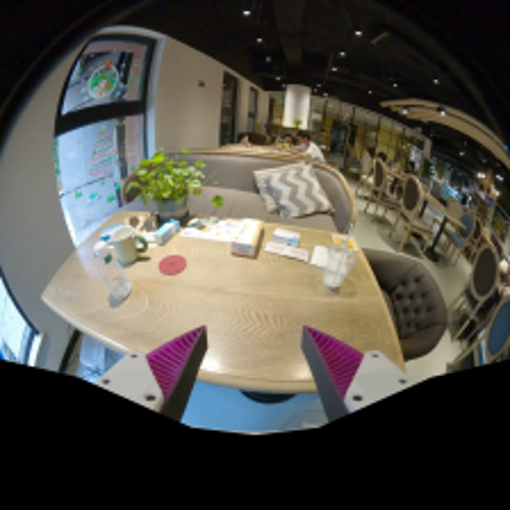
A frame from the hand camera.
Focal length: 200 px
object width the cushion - 0.444 meters
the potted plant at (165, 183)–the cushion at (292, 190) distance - 0.940 meters
